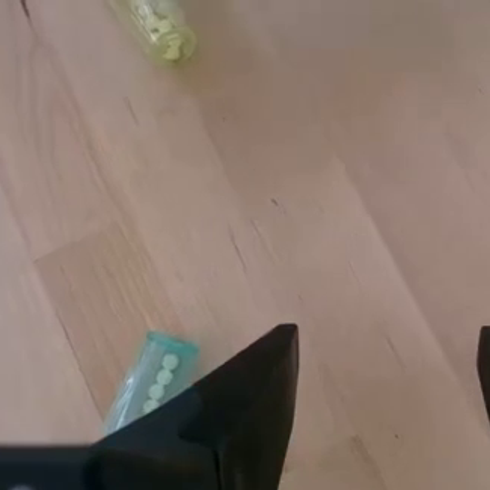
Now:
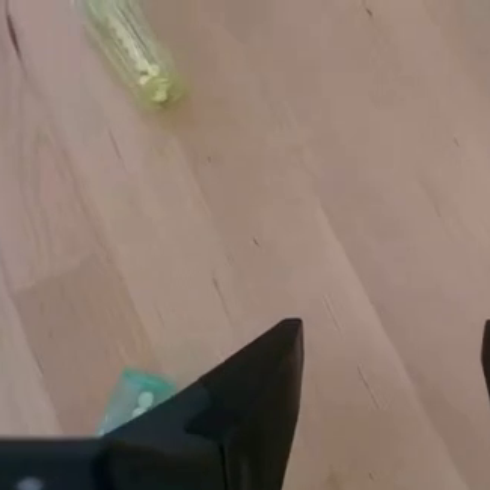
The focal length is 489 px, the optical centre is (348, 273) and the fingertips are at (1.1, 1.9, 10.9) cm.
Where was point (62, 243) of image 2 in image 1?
[81, 207]
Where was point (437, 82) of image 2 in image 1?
[459, 27]
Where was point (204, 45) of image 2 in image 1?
out of view
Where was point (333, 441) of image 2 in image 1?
[358, 404]
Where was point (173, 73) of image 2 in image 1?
[184, 28]
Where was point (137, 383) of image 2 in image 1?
[162, 346]
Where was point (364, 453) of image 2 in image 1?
[389, 415]
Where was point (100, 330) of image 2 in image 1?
[122, 295]
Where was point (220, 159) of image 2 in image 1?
[237, 116]
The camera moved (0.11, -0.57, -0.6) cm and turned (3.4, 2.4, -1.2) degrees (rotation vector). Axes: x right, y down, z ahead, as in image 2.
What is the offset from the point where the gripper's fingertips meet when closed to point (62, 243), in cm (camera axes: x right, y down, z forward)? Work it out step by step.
In image 1: (81, 207)
Lens distortion: small
Corrected for the turn = (81, 207) rotated by (-3.4, -2.4, 1.2) degrees = (57, 229)
Parallax in y = 229 - 243 = -14 px
Pixels from centre = 229 - 273 = -44 px
Depth = (focal length * move down - pixels from centre * move ahead) / parallax = (489 * (-0.57) - (-44) * (-0.6)) / (-14) = (-278.73 - 26.4) / (-14) = -305.13 / (-14) = 21.8 cm
Right of the camera ~ -12.9 cm
Down from the camera ~ -1.3 cm
Offset = (right, down, depth) - fingertips = (-12.9, -1.3, 21.8) - (1.1, 1.9, 10.9) = (-14.0, -3.2, 10.9) cm
Between the fingers? no
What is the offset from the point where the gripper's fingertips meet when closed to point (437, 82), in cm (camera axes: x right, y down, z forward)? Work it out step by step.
In image 1: (459, 27)
Lens distortion: small
Corrected for the turn = (459, 27) rotated by (-3.4, -2.4, 1.2) degrees = (440, 66)
Parallax in y = 66 - 82 = -16 px
Pixels from centre = 66 - 273 = -207 px
Depth = (focal length * move down - pixels from centre * move ahead) / parallax = (489 * (-0.57) - (-207) * (-0.6)) / (-16) = (-278.73 - 124.2) / (-16) = -402.93 / (-16) = 25.2 cm
Right of the camera = (x - centre x) * depth / focal length = (437 - 348) * 25.2 / 489 = 4.6 cm
Down from the camera = (y - centre y) * depth / focal length = (82 - 273) * 25.2 / 489 = -9.8 cm
Offset = (right, down, depth) - fingertips = (4.6, -9.8, 25.2) - (1.1, 1.9, 10.9) = (3.5, -11.7, 14.3) cm
Between the fingers? no
